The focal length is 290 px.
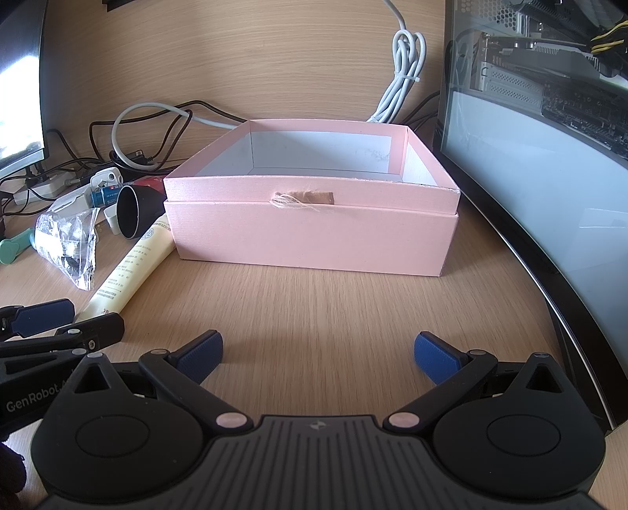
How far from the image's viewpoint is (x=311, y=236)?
0.19 m

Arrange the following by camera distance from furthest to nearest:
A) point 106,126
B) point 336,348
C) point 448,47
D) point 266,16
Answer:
point 106,126 > point 266,16 > point 448,47 > point 336,348

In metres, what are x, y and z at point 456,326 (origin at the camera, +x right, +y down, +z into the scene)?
(0.088, 0.039, 0.165)

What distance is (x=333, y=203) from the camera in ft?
0.57

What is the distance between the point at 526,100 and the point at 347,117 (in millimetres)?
269

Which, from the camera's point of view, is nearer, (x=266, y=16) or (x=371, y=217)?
(x=371, y=217)

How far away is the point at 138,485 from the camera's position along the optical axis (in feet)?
0.10

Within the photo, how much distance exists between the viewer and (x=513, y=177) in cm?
19.1

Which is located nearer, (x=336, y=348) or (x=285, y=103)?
(x=336, y=348)

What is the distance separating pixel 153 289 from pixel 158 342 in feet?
0.17

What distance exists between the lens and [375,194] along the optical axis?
0.17 metres

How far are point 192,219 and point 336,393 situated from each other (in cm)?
15.1

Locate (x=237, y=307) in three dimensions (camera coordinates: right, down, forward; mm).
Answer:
(-49, 27, 180)

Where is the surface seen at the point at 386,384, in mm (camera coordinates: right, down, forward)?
(36, 61, 138)

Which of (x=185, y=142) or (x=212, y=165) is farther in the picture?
(x=185, y=142)

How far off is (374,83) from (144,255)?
36.0 centimetres

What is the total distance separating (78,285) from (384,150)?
0.34m

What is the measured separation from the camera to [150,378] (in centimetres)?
6.8

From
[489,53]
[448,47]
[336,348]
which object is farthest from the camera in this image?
[448,47]

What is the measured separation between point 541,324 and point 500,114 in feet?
0.58

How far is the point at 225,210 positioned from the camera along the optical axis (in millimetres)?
186

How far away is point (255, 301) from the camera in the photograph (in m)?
0.18

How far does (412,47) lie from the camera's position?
0.26 meters
